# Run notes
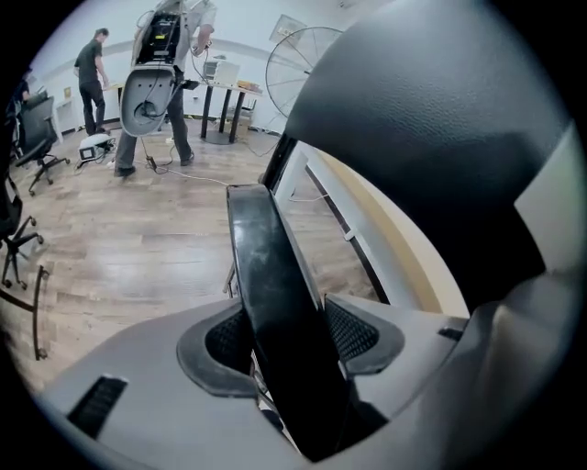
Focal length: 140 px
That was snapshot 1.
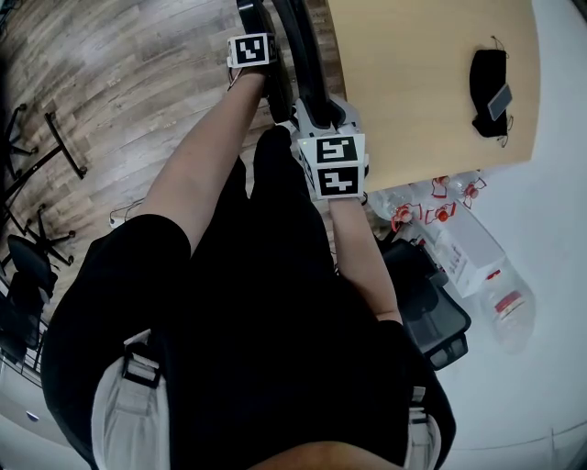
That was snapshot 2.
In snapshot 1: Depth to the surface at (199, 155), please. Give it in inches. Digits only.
51.4
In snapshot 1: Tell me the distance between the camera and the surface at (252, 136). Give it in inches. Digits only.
86.0
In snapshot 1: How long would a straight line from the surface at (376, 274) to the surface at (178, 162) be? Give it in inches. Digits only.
91.0
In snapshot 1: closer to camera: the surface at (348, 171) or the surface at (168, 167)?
surface at (348, 171)
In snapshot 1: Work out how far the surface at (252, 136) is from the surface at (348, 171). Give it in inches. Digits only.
103.4
